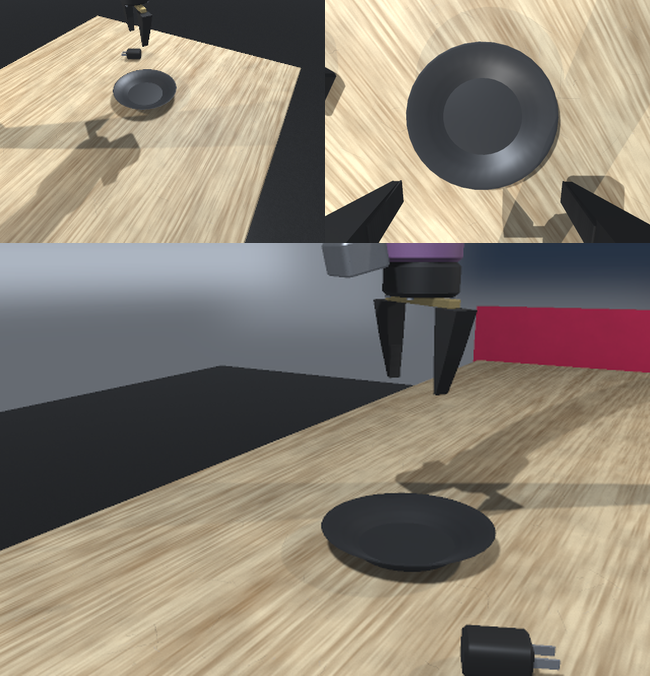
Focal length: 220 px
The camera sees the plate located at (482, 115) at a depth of 22.8 cm.
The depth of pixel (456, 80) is 21.6 cm.
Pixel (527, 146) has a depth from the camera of 22.9 cm.
